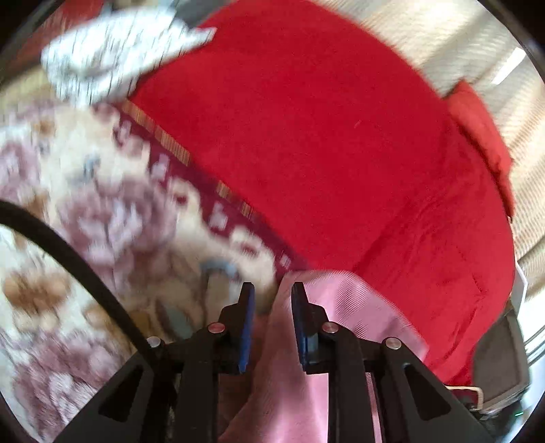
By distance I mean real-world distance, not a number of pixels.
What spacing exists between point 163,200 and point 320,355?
0.730 feet

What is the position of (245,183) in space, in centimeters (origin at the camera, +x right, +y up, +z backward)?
(-4.2, 8.1, -32.2)

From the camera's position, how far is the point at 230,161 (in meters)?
0.32

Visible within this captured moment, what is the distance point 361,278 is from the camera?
351mm

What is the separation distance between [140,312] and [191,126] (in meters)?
0.30

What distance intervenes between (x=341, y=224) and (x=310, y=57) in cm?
34.8

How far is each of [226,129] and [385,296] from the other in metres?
0.43

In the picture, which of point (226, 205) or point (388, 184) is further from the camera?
point (388, 184)

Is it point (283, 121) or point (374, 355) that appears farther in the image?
point (283, 121)

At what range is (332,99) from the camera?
12.43 inches

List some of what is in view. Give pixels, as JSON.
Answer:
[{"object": "black cable", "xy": [84, 269]}, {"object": "pink garment", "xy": [340, 306]}]

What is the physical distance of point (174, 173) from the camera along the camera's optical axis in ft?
0.83

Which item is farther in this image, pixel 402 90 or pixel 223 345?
pixel 402 90

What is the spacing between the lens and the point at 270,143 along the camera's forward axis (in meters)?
0.32

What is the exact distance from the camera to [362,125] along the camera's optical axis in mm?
322

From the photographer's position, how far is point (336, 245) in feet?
1.12

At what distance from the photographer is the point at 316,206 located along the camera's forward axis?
333 mm

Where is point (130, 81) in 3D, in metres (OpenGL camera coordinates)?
(-0.264, 0.285, -0.240)
